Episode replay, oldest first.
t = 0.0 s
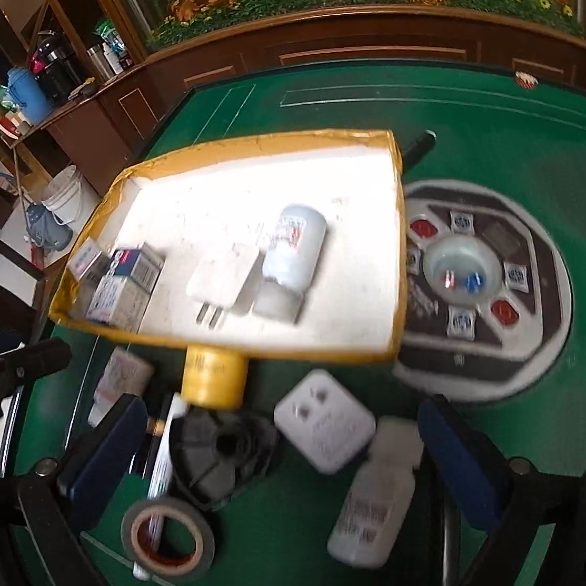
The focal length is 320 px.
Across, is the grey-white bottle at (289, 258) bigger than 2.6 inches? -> nope
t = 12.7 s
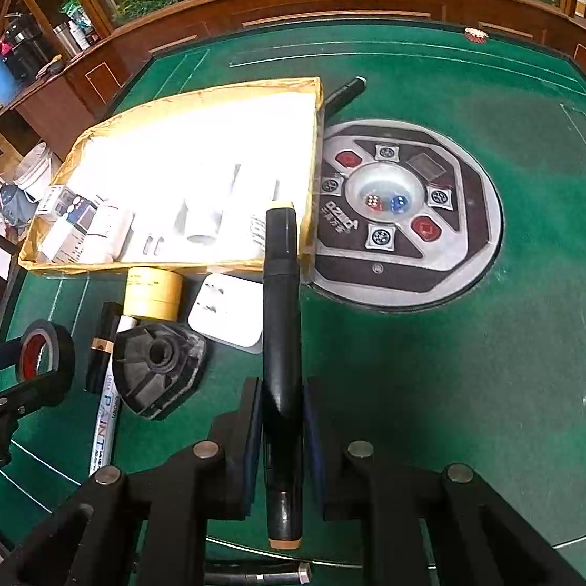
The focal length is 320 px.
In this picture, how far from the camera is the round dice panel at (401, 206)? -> 8.8 inches
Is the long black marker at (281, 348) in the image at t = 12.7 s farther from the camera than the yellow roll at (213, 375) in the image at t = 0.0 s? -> nope
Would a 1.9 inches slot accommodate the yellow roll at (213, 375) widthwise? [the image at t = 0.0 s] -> yep
